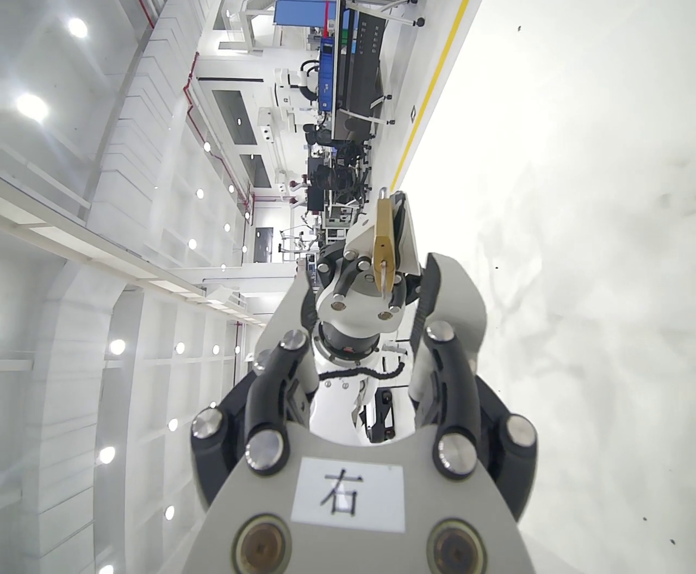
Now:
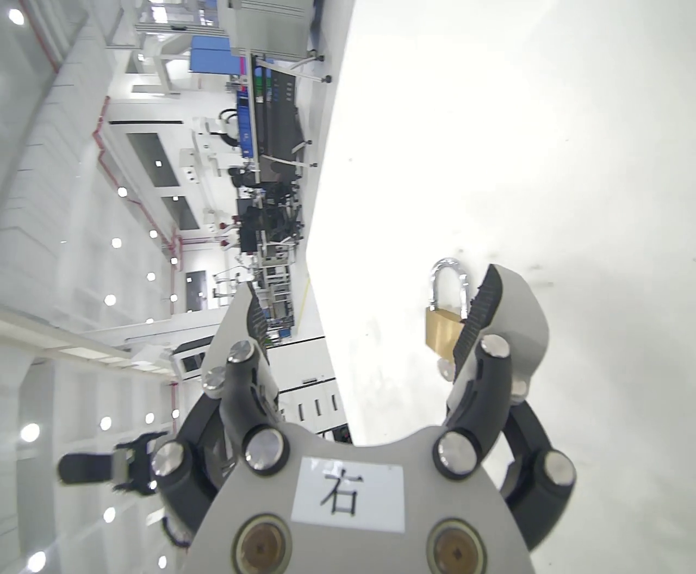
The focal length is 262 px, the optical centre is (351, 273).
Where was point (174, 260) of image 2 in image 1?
[247, 214]
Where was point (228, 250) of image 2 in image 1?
[296, 208]
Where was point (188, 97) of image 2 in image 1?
[270, 54]
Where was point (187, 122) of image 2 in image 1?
[268, 78]
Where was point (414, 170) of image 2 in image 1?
out of view
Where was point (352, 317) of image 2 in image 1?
[471, 246]
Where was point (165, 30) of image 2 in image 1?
out of view
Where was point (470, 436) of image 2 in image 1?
on the gripper
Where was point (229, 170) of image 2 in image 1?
[305, 127]
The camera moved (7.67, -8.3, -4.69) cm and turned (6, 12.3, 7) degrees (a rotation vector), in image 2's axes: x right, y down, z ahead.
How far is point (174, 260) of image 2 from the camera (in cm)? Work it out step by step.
Match in image 1: (247, 214)
Lens distortion: too large to triangulate
Depth by eye ≈ 525.2 cm
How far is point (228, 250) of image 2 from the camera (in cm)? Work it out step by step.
Match in image 1: (296, 208)
Lens distortion: small
Without the rotation = (296, 208) rotated by (-6, -12.3, -7) degrees = (229, 244)
Disparity in y = 244 − 250 = -6 px, too small to triangulate
Depth by eye ≈ 567.1 cm
